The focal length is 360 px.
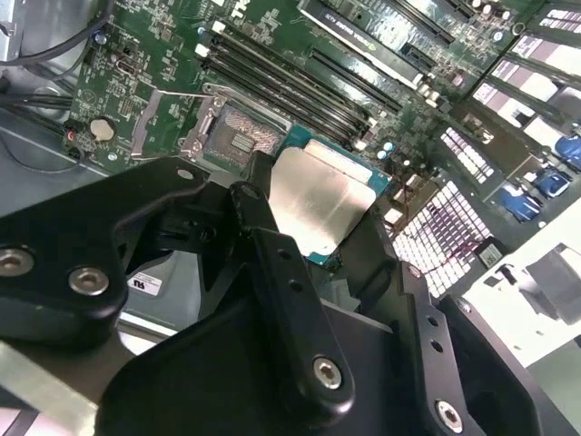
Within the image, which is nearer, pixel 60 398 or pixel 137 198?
pixel 60 398

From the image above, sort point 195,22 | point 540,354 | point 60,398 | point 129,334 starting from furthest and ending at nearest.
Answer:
point 540,354 > point 195,22 > point 129,334 > point 60,398

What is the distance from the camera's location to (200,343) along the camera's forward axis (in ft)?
0.21

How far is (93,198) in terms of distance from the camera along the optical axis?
0.08 metres

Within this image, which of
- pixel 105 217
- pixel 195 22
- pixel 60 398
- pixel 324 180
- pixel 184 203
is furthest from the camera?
pixel 195 22

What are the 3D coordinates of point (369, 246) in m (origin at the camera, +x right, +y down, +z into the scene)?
(0.031, 0.012, 0.137)

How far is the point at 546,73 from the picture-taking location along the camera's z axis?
23.8 centimetres

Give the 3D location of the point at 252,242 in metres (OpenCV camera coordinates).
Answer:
(-0.009, 0.007, 0.087)

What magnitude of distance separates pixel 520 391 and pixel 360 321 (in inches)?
1.64

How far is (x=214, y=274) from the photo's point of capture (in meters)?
0.10

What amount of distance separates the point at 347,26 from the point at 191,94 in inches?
5.84

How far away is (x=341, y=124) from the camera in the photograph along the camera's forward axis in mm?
316

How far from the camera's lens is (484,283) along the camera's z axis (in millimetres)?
219

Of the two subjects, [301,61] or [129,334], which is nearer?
[129,334]

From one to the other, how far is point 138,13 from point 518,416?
321 mm

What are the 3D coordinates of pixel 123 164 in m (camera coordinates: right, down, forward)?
(-0.158, -0.049, 0.342)

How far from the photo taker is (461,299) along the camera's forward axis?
4.54 inches

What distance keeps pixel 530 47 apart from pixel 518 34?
0.054 feet

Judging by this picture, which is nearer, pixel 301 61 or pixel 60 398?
pixel 60 398

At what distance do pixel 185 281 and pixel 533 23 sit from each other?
1.112ft

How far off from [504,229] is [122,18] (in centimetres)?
31.4

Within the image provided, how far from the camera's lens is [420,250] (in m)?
0.30

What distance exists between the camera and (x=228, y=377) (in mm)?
61
